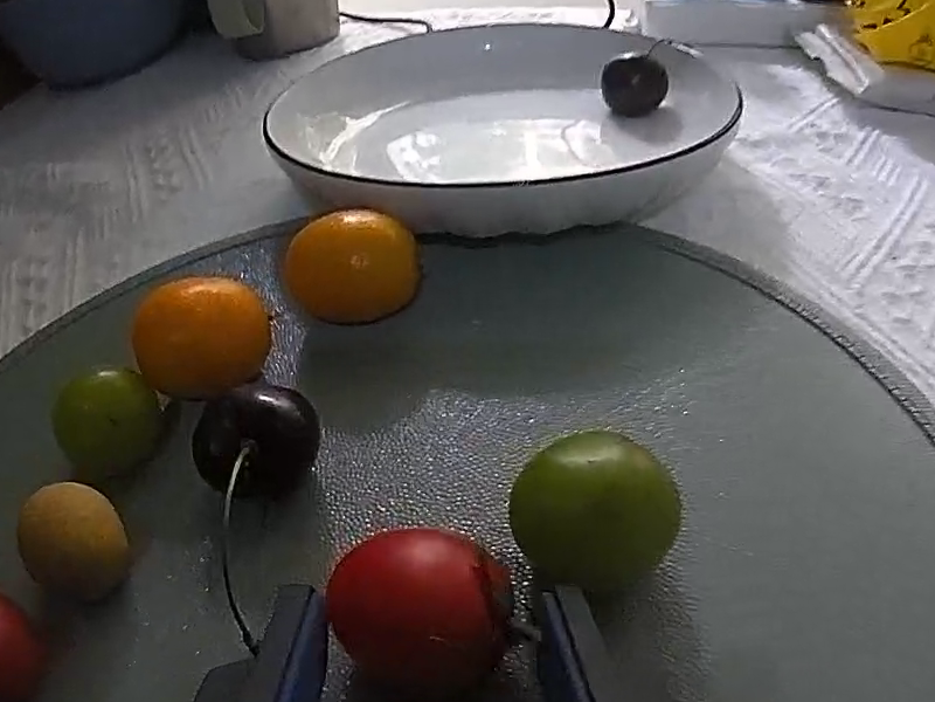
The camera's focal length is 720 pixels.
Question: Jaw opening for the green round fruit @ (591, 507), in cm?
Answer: 3 cm wide.

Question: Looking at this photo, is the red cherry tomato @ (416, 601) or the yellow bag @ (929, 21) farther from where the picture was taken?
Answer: The yellow bag is the farther one.

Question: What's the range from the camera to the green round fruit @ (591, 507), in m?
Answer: About 0.12 m.

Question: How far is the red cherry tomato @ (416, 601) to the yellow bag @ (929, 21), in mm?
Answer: Straight line: 340 mm.

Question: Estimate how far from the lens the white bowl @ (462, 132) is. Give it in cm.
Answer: 28 cm, roughly.

